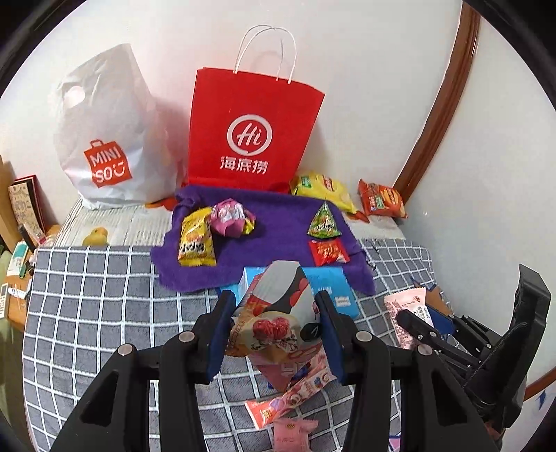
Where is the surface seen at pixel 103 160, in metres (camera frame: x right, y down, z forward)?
(-0.309, -0.147, 0.272)

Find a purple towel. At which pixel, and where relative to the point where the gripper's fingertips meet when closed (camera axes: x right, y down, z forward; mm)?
(278, 236), offset (7, -45, 284)

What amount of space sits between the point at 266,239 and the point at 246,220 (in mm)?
69

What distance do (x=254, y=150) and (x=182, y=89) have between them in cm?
22.5

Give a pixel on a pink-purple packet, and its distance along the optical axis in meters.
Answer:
[229,217], 0.317 meters

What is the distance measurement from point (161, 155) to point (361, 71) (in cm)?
51.3

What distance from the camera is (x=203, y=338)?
0.072m

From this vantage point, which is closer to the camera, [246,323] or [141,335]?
[246,323]

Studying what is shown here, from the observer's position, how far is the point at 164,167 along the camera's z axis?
0.356 m

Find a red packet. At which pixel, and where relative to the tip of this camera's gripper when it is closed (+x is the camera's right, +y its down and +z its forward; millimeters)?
(326,252), offset (97, -15, 259)

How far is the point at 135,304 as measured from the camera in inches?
9.72

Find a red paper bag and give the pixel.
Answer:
[252, 135]

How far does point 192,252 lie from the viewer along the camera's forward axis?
0.935ft

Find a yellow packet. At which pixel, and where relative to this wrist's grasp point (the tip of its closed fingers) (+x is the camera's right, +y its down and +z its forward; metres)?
(196, 240), offset (-0.109, -0.037, 0.157)

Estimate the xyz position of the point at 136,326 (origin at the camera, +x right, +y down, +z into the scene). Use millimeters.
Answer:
(-186, 114, 227)

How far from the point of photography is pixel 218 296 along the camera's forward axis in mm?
298

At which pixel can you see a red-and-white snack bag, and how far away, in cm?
[274, 313], 9.1 cm

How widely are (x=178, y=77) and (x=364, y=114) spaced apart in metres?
0.480

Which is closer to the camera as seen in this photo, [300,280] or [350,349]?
[350,349]

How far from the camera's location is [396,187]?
683mm

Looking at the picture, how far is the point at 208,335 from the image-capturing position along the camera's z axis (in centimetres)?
7.3

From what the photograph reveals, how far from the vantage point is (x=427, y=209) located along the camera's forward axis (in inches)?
23.22

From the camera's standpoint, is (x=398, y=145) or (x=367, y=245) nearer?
(x=367, y=245)
